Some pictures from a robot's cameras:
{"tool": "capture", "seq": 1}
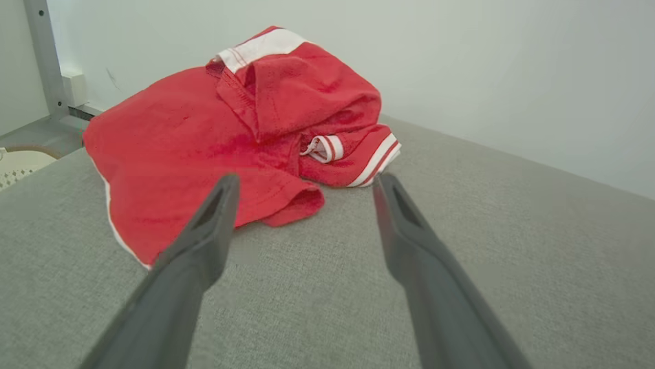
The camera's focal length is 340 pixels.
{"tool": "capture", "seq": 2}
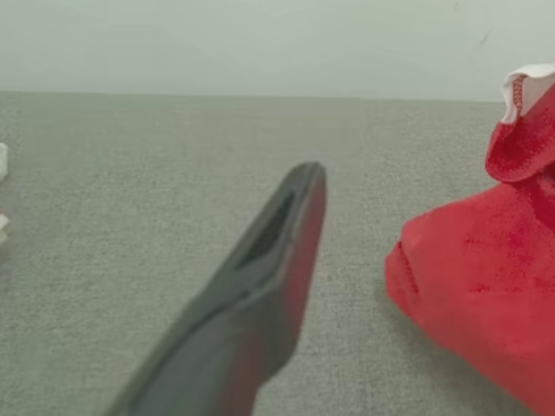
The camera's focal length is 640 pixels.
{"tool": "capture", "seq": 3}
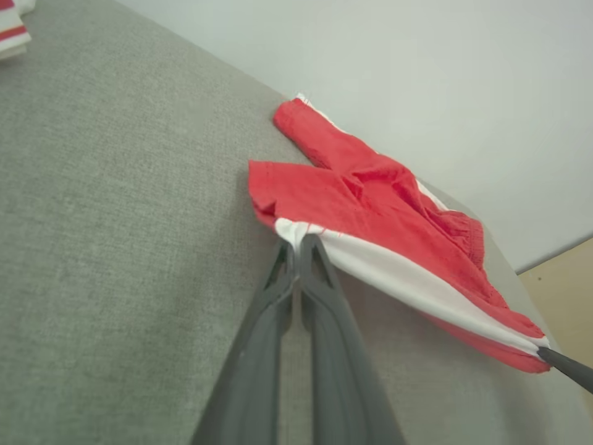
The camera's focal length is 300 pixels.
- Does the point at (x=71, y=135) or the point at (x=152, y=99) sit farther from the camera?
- The point at (x=152, y=99).
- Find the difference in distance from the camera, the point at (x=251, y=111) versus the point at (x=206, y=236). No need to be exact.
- 12 centimetres.
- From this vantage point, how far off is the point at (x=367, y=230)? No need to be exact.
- 27 centimetres.
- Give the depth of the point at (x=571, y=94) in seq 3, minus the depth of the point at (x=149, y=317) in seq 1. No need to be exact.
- 59 centimetres.
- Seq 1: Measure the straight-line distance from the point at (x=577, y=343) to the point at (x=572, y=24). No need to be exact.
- 53 centimetres.
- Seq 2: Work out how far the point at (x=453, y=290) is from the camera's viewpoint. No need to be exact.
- 22 centimetres.
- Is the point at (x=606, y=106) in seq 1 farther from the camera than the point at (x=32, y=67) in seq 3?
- Yes.
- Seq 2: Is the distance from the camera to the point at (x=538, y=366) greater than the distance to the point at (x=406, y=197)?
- No.
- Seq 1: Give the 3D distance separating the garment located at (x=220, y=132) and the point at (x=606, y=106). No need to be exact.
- 65 centimetres.
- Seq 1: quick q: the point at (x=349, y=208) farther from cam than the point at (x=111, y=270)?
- Yes.
